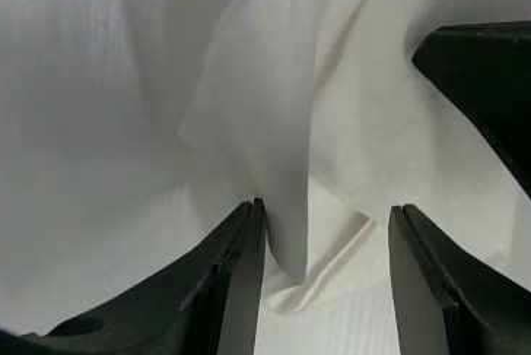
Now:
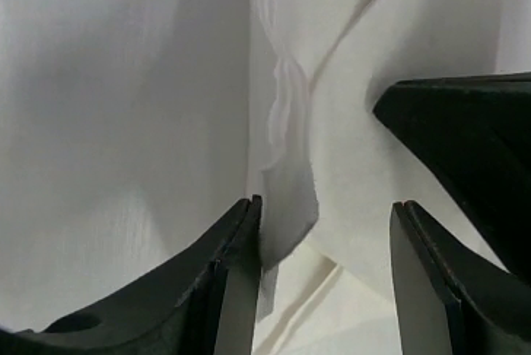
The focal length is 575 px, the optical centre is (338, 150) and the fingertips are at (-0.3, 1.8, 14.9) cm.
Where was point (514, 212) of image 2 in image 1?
out of view
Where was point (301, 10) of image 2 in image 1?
out of view
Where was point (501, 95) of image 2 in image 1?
out of view
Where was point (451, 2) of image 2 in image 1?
out of view
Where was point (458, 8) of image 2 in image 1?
out of view
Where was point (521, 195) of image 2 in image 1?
out of view
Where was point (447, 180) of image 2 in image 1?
[491, 135]
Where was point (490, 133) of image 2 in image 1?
out of view
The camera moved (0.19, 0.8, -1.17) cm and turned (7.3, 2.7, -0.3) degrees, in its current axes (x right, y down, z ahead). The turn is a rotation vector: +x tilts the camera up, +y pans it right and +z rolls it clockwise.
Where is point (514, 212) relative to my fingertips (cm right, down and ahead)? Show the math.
Same point in image 1: out of view, so can't triangulate
Depth ≈ 17.2 cm
Right of the camera = (x − centre x) × depth / focal length = (514 − 338) × 17.2 / 575 = 5.3 cm
Down from the camera = (y − centre y) × depth / focal length = (212 − 150) × 17.2 / 575 = 1.9 cm
Offset = (right, down, depth) − fingertips = (5.3, 1.9, 17.2) − (-0.3, 1.8, 14.9) = (5.6, 0.1, 2.3) cm
Is that point where the fingertips would close? no
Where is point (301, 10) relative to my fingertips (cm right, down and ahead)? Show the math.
Same point in image 1: out of view, so can't triangulate
Depth ≈ 17.7 cm
Right of the camera = (x − centre x) × depth / focal length = (301 − 338) × 17.7 / 575 = -1.1 cm
Down from the camera = (y − centre y) × depth / focal length = (10 − 150) × 17.7 / 575 = -4.3 cm
Offset = (right, down, depth) − fingertips = (-1.1, -4.3, 17.7) − (-0.3, 1.8, 14.9) = (-0.8, -6.1, 2.8) cm
Is that point where the fingertips would close? no
